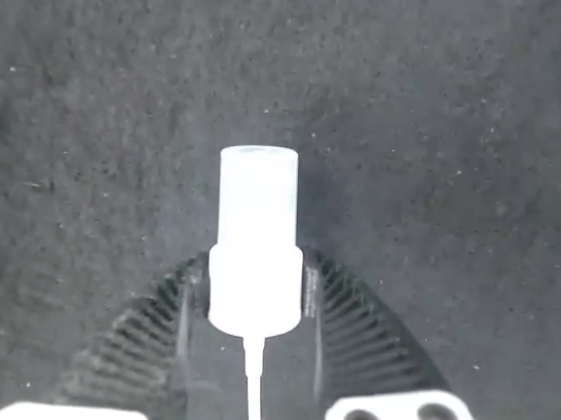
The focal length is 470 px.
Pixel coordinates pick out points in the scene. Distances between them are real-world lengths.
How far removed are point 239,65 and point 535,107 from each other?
3.06 inches

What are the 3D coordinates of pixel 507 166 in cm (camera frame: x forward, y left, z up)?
(12.9, -6.2, 1.2)

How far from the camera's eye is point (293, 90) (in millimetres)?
122

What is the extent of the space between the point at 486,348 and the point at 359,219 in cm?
6.3

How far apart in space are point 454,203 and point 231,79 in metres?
0.07

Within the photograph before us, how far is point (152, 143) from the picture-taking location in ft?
0.42

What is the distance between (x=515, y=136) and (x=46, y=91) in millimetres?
126

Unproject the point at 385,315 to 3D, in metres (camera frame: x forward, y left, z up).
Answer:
(0.101, -0.023, -0.023)

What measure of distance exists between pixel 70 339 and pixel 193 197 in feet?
0.22

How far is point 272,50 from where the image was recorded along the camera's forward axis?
11.8cm

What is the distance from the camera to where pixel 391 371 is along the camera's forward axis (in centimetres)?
8.7

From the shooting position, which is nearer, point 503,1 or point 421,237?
point 503,1

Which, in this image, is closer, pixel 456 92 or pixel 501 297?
pixel 456 92

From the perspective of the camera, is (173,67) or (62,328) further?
(62,328)

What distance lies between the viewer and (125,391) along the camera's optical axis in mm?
83

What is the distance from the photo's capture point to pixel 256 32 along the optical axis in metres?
0.12

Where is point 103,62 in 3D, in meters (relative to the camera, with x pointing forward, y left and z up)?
(0.120, 0.046, 0.039)

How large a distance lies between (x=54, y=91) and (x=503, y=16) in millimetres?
116

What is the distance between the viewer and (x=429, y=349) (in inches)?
6.03

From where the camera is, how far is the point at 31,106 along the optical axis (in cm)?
12.5

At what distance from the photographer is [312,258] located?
0.398 feet
